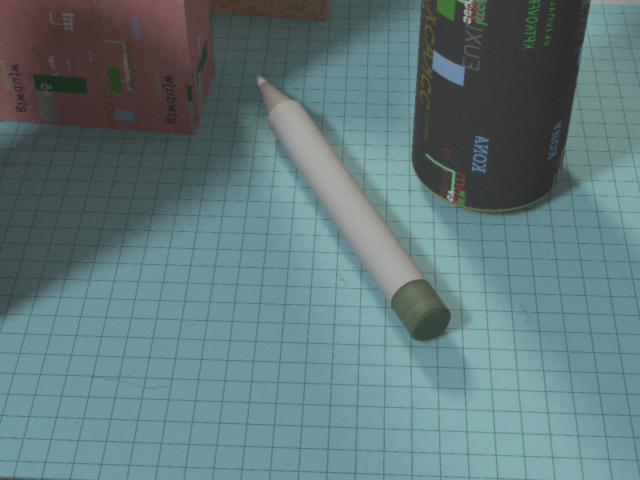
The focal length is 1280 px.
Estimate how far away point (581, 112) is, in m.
0.480
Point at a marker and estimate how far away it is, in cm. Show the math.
Location: (356, 217)
Edge pixels: (330, 217), (364, 194)
Size in pixels = sqrt((364 - 330)^2 + (217 - 194)^2) = 41 px
True size: about 1.4 cm
Distance = focal length * true size / size in pixels = 1280 * 1.4 / 41 = 43.7 cm
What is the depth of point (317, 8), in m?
0.518
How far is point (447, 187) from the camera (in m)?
0.434
